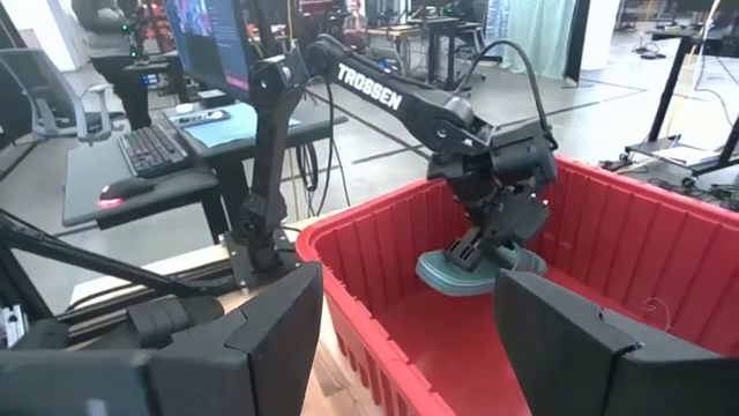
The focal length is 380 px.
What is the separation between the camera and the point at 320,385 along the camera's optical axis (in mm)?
530

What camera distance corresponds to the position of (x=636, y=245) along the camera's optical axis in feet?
1.74

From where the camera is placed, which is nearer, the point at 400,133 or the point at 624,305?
the point at 624,305

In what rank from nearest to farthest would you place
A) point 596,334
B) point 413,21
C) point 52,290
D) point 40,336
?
point 596,334, point 40,336, point 52,290, point 413,21

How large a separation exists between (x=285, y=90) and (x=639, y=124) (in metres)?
4.32

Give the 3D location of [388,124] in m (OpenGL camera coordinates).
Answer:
(0.204, 0.970, -4.216)

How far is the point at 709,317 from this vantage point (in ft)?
1.58

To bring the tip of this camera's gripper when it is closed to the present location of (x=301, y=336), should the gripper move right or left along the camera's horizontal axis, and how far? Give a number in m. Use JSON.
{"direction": "left", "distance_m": 0.026}

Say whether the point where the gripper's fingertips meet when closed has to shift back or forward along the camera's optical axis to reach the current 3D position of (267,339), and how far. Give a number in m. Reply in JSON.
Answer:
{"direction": "back", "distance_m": 0.045}

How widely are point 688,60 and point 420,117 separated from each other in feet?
10.02

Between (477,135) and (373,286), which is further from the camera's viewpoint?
(373,286)

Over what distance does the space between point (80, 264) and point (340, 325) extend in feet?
1.38

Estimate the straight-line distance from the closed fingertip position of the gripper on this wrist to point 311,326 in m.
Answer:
0.03

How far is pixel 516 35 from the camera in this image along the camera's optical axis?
5.56 meters

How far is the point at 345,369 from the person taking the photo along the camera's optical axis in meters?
0.55

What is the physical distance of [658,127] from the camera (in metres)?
2.94

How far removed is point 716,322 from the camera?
1.570ft

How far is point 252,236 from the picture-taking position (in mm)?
680

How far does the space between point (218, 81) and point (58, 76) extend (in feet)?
9.21

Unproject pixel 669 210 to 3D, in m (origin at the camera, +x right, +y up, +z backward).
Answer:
(0.385, 0.000, -0.477)

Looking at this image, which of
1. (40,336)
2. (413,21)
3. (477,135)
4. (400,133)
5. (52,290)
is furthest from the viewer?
(413,21)

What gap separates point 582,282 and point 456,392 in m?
0.30

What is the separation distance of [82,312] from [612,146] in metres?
3.81

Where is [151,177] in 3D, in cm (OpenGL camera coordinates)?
(-60.2, 9.1, -102.4)

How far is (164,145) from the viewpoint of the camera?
1.18m

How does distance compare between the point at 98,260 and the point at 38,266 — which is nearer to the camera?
the point at 98,260

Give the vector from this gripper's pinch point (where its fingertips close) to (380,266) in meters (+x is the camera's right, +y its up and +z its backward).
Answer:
(0.005, -0.070, -0.485)
